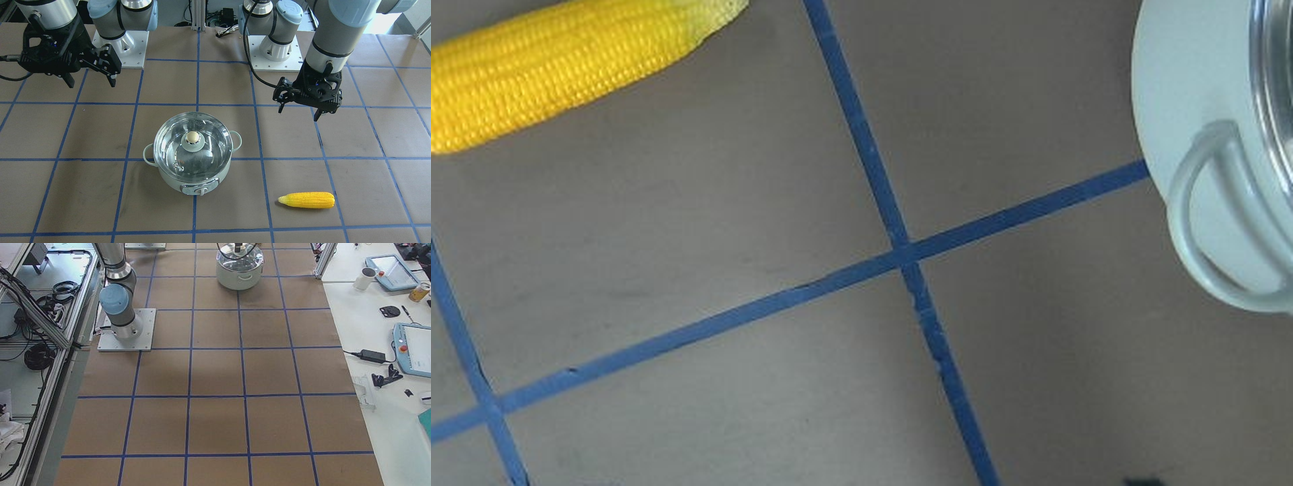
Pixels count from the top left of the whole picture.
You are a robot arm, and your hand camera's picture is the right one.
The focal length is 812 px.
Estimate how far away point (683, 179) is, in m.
0.43
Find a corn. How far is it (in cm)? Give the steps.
Location: (560, 68)
Edges: (552, 6), (587, 102)
Size in the image = sqrt((587 - 552)^2 + (102 - 6)^2) = 102 px
True size: about 4.8 cm
Depth = focal length * true size / size in the image = 812 * 4.8 / 102 = 38.2 cm
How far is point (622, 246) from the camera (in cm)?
43.3
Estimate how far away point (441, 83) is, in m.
0.39
